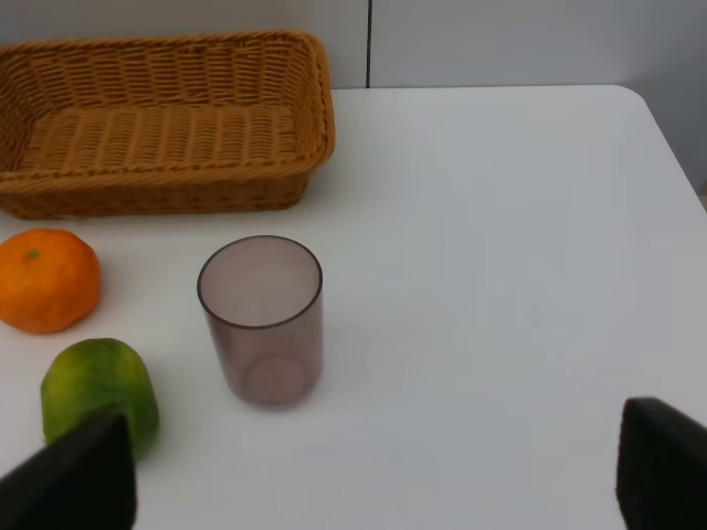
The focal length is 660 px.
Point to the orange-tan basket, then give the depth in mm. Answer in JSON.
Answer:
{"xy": [166, 193], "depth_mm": 514}

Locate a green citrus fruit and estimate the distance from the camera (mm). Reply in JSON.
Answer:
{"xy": [99, 387], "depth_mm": 370}

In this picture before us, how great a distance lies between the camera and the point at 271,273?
403 mm

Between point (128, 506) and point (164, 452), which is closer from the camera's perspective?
point (128, 506)

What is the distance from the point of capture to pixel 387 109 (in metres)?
0.67

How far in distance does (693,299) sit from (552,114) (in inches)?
9.92

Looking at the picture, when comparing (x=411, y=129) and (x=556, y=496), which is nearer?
(x=556, y=496)

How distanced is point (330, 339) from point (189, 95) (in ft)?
1.06

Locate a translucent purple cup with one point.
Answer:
(263, 320)

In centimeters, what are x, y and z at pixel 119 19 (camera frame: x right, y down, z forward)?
(-21.8, -23.6, 63.4)

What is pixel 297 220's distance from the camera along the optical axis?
1.817 ft

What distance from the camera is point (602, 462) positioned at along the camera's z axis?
0.40 m

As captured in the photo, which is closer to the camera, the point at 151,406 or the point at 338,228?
the point at 151,406

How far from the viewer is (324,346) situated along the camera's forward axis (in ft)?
1.51

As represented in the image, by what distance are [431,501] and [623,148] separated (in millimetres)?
403

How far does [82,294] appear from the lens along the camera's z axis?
44.9cm

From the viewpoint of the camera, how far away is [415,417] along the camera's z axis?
42.2cm

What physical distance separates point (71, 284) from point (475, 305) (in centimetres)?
27.9

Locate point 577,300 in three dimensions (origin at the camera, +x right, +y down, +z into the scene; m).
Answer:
(0.166, 0.023, 0.492)

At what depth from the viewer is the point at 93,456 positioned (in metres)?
0.10
